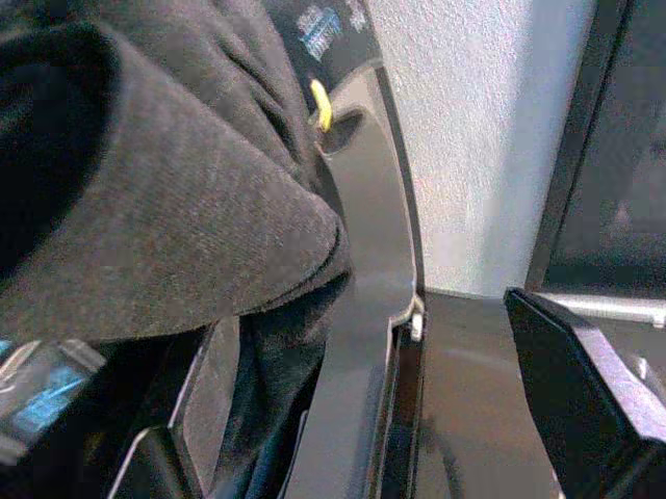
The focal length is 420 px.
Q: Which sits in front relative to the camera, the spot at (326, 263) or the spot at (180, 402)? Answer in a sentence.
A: Comparing the spot at (326, 263) with the spot at (180, 402), the nearer to the camera is the spot at (180, 402).
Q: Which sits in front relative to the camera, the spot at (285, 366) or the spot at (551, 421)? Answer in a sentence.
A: Comparing the spot at (285, 366) with the spot at (551, 421), the nearer to the camera is the spot at (551, 421).
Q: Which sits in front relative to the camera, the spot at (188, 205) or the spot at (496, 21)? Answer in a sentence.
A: Comparing the spot at (188, 205) with the spot at (496, 21), the nearer to the camera is the spot at (188, 205).
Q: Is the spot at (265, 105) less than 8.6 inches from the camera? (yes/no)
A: yes
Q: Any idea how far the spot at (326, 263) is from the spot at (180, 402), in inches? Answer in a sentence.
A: The distance separating the spot at (326, 263) and the spot at (180, 402) is roughly 1.8 inches.
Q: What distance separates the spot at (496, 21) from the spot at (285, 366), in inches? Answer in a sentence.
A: The 3D distance between the spot at (496, 21) and the spot at (285, 366) comes to 16.5 inches.
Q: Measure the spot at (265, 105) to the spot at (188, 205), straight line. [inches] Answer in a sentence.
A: Between the spot at (265, 105) and the spot at (188, 205), the distance is 2.0 inches.
